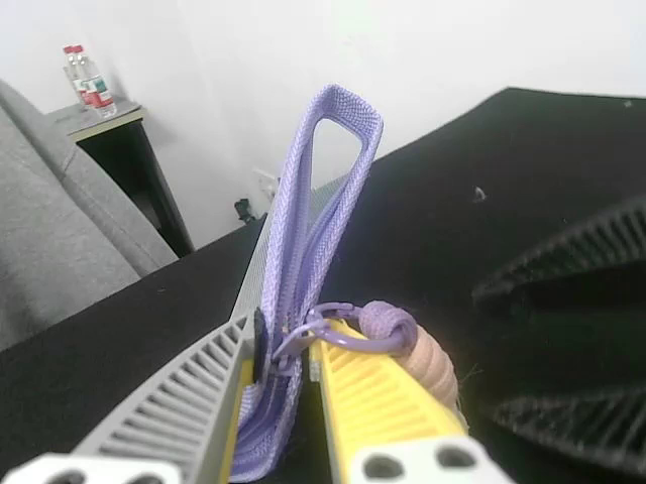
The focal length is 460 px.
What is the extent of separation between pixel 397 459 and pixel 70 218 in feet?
1.840

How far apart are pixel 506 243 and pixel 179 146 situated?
139.4 cm

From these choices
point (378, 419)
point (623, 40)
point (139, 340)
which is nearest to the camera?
point (378, 419)

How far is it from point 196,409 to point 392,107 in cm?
84.7

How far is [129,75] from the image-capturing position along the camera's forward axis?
1453 mm

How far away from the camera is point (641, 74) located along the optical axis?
53.9 centimetres

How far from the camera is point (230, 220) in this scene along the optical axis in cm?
177.7

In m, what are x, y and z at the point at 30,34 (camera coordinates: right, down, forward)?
(-0.805, -0.577, 1.316)

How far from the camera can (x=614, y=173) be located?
0.433 metres

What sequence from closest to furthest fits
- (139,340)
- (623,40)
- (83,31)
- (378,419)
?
(378,419)
(139,340)
(623,40)
(83,31)

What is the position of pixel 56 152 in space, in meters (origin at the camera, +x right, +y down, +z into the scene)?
(-0.304, -0.099, 0.549)

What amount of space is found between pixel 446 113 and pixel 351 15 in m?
0.261

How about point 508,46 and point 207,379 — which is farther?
point 508,46

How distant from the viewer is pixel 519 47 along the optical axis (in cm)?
63.7

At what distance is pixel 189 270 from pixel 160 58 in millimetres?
1208

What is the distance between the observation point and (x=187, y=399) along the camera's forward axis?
93 mm

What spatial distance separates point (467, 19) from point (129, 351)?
632 mm

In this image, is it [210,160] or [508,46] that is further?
[210,160]

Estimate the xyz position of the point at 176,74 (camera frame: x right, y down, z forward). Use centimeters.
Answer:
(-43.7, -52.3, 149.2)

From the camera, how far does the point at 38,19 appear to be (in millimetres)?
1312

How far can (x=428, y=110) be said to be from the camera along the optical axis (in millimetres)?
801

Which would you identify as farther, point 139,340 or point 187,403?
point 139,340

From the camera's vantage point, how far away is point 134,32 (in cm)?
141.0
